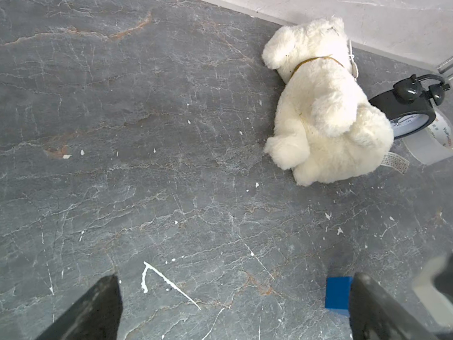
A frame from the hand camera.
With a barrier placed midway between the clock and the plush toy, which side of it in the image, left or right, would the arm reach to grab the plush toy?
Left
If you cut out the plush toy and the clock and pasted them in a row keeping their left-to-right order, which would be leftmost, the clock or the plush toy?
The plush toy
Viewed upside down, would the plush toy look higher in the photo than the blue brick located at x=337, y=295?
No
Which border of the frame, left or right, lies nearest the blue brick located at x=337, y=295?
Right
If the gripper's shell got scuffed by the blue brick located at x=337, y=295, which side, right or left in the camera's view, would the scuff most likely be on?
Right
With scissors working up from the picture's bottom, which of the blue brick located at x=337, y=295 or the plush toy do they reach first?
The blue brick
